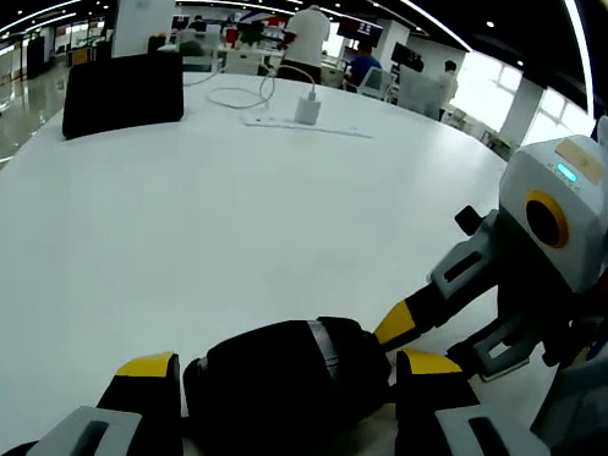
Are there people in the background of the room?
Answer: Yes, several people can be seen in the background.
the tape measure at (x=290, y=390) further than 10 centimeters from cam
Answer: no
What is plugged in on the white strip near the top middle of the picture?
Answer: A white charger with a cable
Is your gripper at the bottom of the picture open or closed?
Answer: It is open, with its yellow-tipped fingers apart on either side of a black object.
Can you tell me which is farther away, the point at (x=82, y=212) or the point at (x=189, y=314)?
Answer: the point at (x=82, y=212)
Find which of the point at (x=202, y=51) and the point at (x=135, y=34) lies farther from the camera.
Answer: the point at (x=135, y=34)
